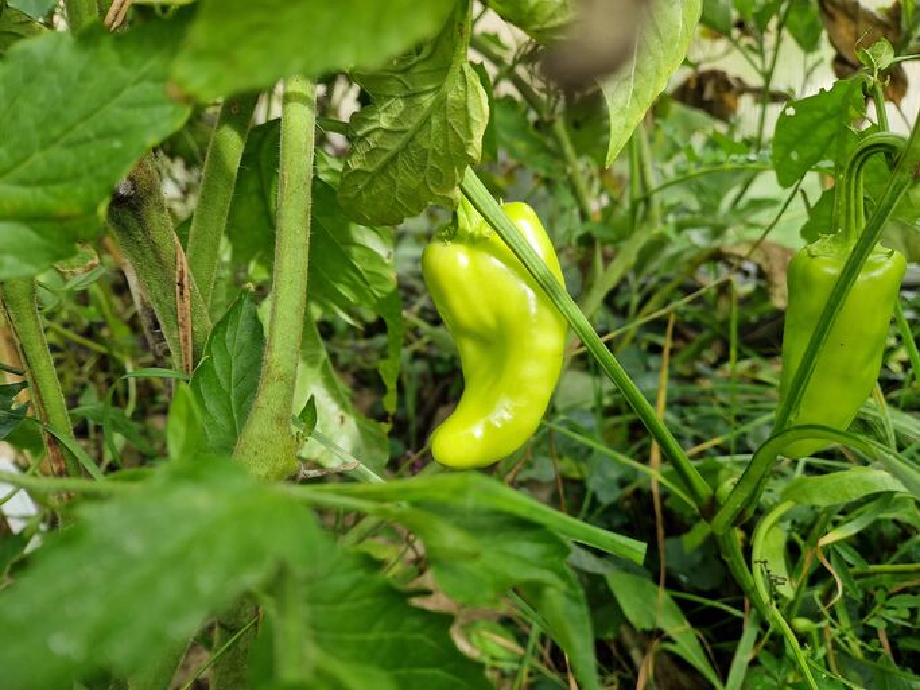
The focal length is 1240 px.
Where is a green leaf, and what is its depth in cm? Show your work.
Pixel: (493, 502)
Endpoints: (313, 488), (644, 545)
Apparent size = sqrt((644 - 313)^2 + (545 - 488)^2) = 336 px
Real size: about 9.8 cm
Distance from the camera = focal length * real size / apparent size = 1240 * 9.8 / 336 = 36.2 cm
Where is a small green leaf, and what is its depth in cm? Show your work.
Pixel: (229, 373)
Endpoints: (214, 452), (245, 290)
Apparent size = sqrt((245 - 214)^2 + (452 - 290)^2) = 165 px
Real size: about 6.5 cm
Distance from the camera = focal length * real size / apparent size = 1240 * 6.5 / 165 = 48.8 cm
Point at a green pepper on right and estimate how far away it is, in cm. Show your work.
Pixel: (845, 337)
Endpoints: (815, 450), (847, 243)
Apparent size = sqrt((847 - 815)^2 + (450 - 243)^2) = 209 px
Real size: about 9.2 cm
Distance from the camera = focal length * real size / apparent size = 1240 * 9.2 / 209 = 54.6 cm
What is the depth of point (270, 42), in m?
0.335
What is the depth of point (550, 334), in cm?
54.7
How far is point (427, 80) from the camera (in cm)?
50.8
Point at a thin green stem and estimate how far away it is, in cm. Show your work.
Pixel: (286, 295)
Endpoints: (270, 479), (305, 80)
Apparent size = sqrt((305 - 270)^2 + (479 - 80)^2) = 401 px
Real size: about 14.9 cm
Distance from the camera = focal length * real size / apparent size = 1240 * 14.9 / 401 = 46.1 cm
